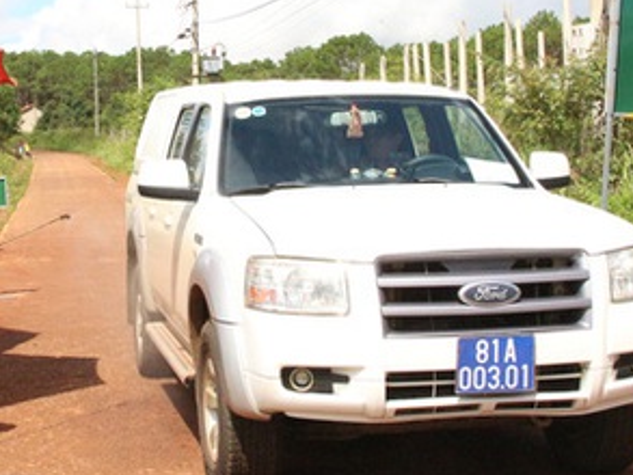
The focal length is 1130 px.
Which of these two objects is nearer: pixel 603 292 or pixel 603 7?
pixel 603 292

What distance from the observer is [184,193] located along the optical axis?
5521 millimetres

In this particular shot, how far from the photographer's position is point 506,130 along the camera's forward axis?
52.6 ft

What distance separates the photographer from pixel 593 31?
1653 centimetres

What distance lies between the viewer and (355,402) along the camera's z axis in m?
4.45

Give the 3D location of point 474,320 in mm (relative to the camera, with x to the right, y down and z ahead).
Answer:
(615, 325, 4575)

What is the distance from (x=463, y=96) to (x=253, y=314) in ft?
8.18

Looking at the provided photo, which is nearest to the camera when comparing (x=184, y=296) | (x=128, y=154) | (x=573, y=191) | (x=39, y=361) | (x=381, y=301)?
(x=381, y=301)

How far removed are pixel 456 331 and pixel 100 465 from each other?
85.2 inches

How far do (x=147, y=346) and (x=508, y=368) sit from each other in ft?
12.3

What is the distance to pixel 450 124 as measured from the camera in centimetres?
622

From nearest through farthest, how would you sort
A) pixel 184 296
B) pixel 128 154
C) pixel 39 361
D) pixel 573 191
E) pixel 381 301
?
pixel 381 301, pixel 184 296, pixel 39 361, pixel 573 191, pixel 128 154

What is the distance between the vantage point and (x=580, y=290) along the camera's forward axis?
15.5 ft

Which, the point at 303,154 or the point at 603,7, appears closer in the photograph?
the point at 303,154

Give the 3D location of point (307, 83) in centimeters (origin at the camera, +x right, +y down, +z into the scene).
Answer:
(-5, -87, 631)

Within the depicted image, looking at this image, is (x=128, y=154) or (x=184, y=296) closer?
(x=184, y=296)

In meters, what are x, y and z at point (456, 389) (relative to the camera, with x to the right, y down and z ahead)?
(0.54, 0.59, 4.49)

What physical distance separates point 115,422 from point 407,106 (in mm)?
2476

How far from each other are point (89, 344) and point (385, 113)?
3990 mm

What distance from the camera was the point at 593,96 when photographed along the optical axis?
1523 cm

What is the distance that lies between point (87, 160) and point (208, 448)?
185 ft

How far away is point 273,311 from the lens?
4.51 m

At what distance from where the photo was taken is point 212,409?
16.8 ft
